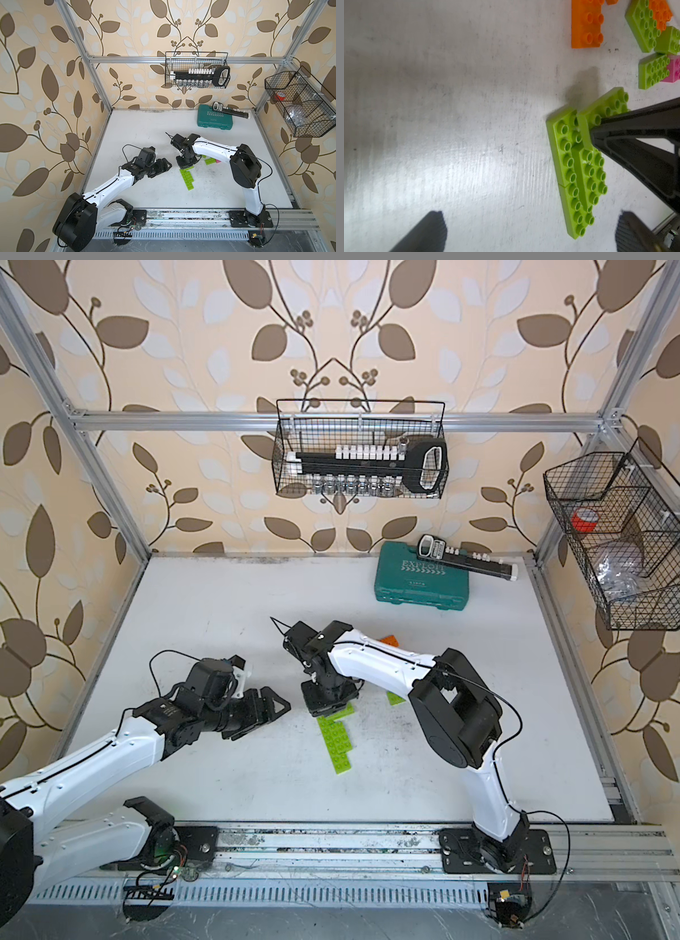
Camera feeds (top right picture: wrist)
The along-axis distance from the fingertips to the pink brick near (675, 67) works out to 23.6 centimeters.
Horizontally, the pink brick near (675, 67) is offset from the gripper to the right.
